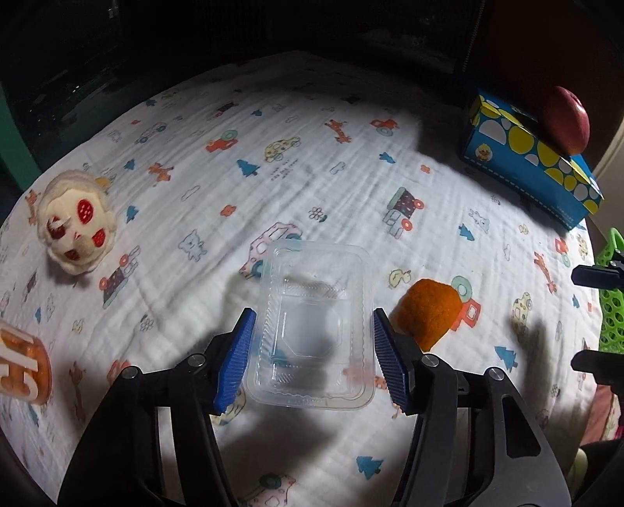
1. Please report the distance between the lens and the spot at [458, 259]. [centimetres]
17.2 centimetres
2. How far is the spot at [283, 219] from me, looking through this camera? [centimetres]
18.5 centimetres
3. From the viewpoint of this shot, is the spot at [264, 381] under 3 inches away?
No
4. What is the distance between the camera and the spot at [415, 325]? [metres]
0.133 metres
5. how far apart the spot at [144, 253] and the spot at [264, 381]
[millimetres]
140 millimetres
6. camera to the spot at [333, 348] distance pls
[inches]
5.3 inches
